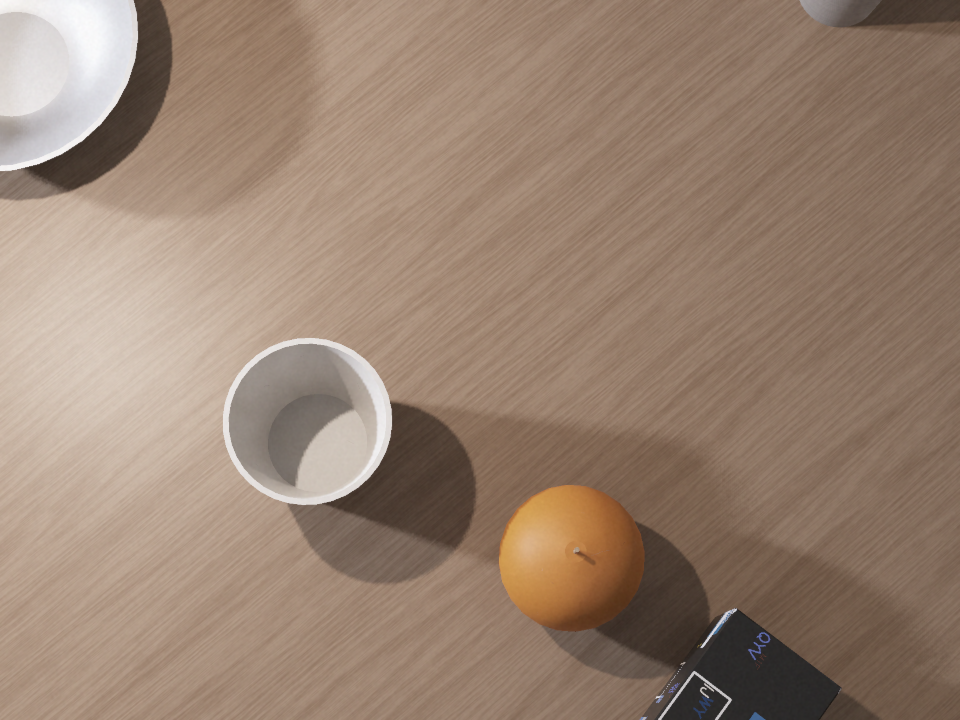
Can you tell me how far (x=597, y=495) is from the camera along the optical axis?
3.155 feet

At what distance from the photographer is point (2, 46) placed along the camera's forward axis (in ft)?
3.469

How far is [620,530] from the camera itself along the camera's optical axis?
950 millimetres

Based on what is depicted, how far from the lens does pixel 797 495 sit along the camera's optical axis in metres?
1.017

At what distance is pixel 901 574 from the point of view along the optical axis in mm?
1009

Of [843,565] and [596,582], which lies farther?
[843,565]

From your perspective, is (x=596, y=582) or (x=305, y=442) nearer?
(x=596, y=582)

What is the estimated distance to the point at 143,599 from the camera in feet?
3.282

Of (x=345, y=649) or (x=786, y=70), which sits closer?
(x=345, y=649)

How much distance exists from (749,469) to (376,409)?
21.1 centimetres

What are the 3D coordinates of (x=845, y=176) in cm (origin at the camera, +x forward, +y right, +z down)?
(105.4, 20.8, -10.5)

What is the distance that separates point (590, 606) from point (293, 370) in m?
0.200

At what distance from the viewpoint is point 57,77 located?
3.458ft

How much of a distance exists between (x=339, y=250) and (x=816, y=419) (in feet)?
0.926

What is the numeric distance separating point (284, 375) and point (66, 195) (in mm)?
175

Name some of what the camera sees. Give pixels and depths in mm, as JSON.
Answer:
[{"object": "cup", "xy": [307, 421], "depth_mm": 1017}]

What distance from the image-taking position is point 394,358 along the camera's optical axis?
102.9cm

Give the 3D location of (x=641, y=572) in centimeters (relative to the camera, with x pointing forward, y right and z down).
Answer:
(96.2, 8.4, 11.0)
